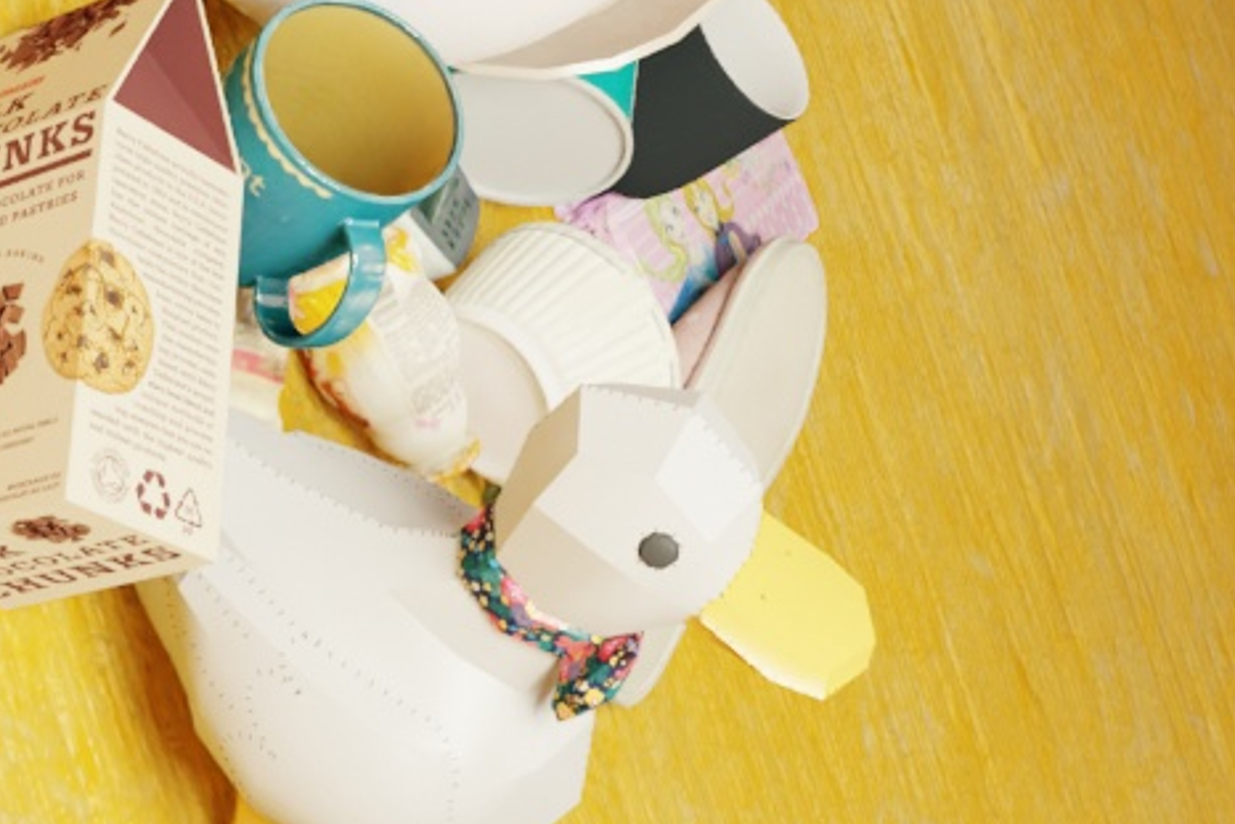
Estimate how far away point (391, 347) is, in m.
0.96
